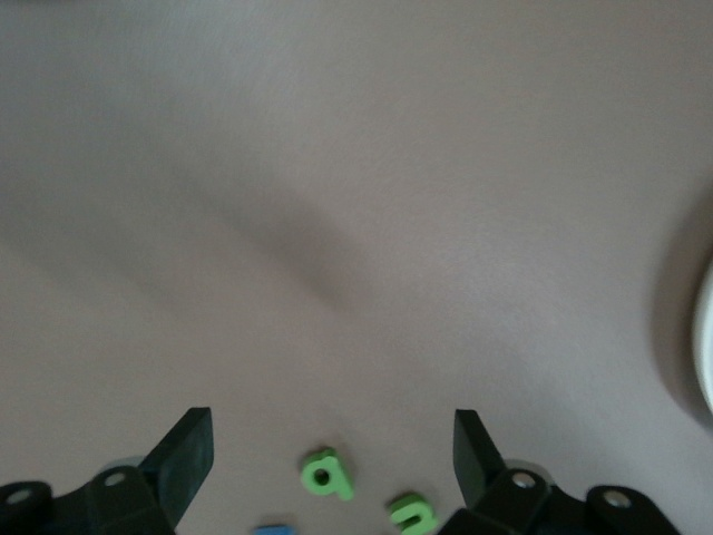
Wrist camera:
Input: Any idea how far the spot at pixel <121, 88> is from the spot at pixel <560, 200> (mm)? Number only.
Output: 236
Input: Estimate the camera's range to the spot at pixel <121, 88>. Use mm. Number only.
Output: 215
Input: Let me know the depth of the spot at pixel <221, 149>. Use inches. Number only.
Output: 8.8
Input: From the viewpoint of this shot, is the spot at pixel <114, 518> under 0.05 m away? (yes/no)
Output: no
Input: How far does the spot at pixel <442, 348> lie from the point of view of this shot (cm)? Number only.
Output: 25.0
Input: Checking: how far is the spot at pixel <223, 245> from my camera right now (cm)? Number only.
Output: 23.3
